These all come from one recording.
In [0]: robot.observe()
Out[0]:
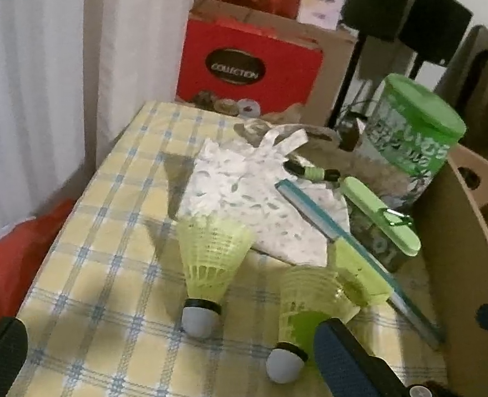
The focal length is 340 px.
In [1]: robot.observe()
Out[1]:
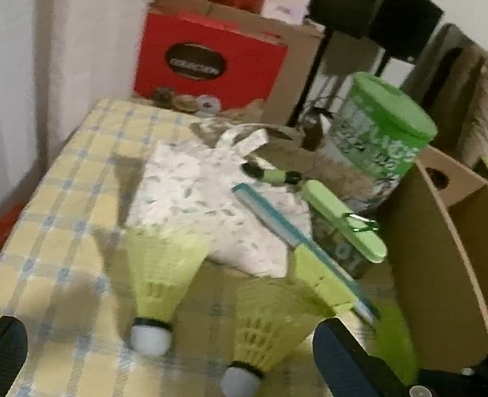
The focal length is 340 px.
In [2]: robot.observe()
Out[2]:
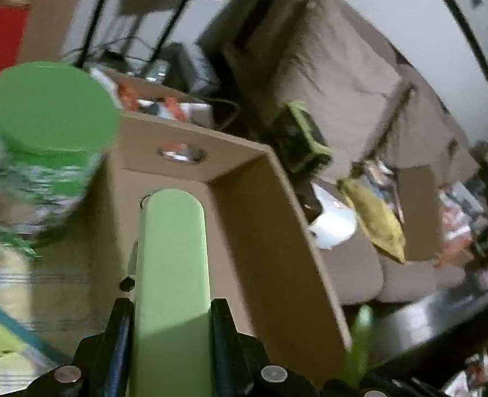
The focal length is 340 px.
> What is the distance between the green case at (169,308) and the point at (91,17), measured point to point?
Just about 33.7 in.
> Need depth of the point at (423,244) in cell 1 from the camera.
Estimated at 12.4 in.
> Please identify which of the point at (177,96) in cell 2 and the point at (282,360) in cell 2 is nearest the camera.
The nearer one is the point at (282,360) in cell 2.
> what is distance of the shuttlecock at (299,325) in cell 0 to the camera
I'd say 8.6 in.
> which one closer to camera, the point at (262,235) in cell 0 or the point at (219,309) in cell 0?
Pretty sure it's the point at (219,309) in cell 0.
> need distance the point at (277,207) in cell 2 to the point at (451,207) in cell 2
~58.1 in
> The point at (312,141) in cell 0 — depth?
It's 17.1 in away.
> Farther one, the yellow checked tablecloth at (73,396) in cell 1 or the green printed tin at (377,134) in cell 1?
The green printed tin is more distant.
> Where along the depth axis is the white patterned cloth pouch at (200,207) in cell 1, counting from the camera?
Looks like 11.6 in.
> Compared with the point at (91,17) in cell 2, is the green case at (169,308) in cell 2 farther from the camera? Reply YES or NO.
NO.
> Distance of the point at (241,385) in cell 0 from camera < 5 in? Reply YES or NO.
NO.
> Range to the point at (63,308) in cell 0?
It's roughly 8.3 in from the lens.
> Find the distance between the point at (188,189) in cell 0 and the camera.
Close to 11.5 in.
